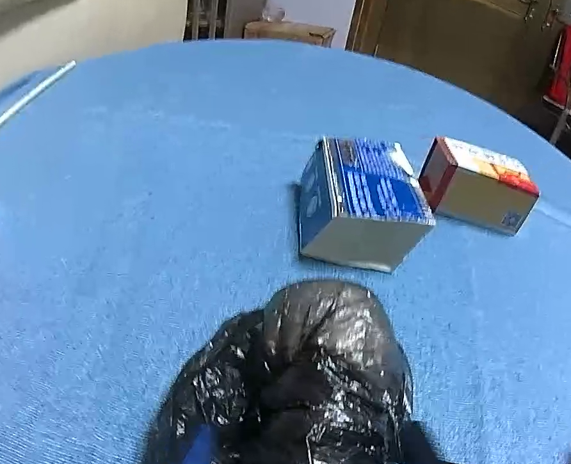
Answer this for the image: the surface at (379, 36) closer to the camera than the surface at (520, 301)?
No.
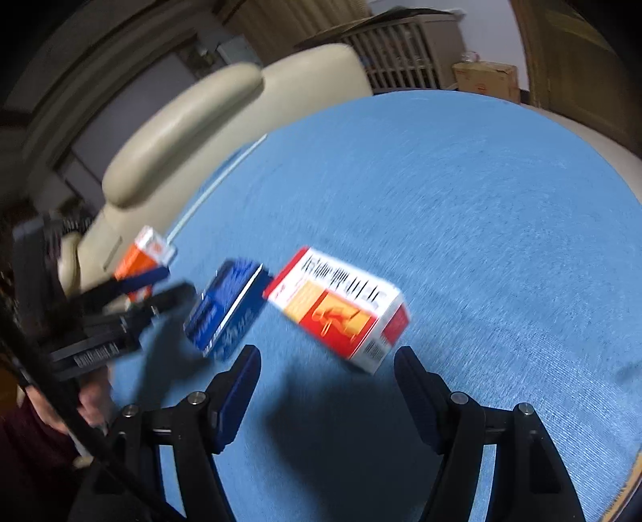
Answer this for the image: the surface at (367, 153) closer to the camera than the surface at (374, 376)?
No.
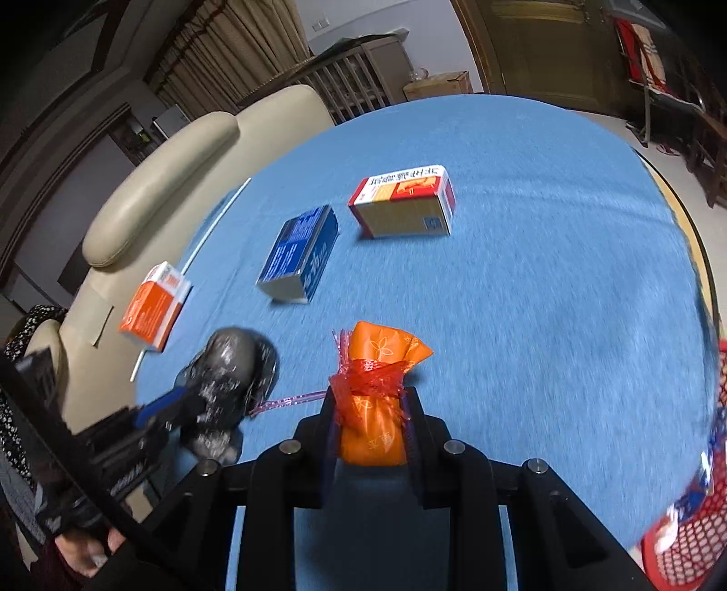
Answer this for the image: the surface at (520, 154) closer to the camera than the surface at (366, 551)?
No.
